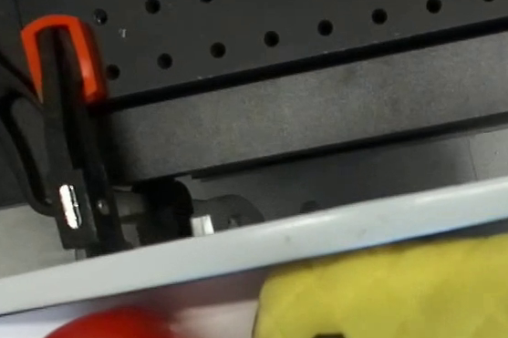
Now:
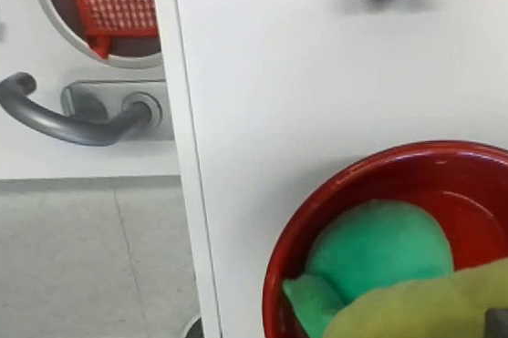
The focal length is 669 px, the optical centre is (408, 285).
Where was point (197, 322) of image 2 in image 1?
out of view
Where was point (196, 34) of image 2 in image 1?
out of view
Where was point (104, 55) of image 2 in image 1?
out of view
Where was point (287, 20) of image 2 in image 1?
out of view
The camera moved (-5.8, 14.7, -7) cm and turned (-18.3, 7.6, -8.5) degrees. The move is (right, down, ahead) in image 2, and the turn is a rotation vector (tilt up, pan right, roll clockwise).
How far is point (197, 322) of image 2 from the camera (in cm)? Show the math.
Same point in image 1: out of view, so can't triangulate
Depth by eye ≈ 121.5 cm
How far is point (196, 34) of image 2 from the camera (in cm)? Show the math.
Same point in image 1: out of view, so can't triangulate
Depth by eye ≈ 29.8 cm
